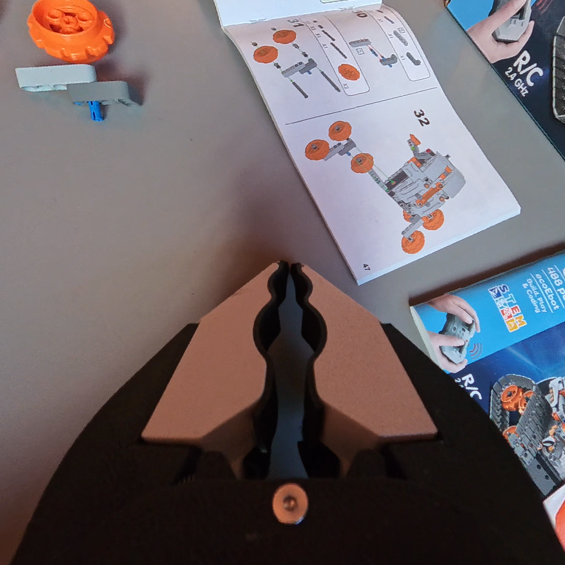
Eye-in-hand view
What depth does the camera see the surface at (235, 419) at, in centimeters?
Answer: About 6.7 cm from the camera.
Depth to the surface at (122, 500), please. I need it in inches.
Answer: Looks like 2.1 in.
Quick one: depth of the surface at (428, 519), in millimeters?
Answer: It's 46 mm away.
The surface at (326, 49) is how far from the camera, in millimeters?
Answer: 199 mm or so.
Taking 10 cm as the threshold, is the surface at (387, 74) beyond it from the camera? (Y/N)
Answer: Y
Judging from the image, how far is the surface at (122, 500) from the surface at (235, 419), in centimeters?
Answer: About 2.4 cm.
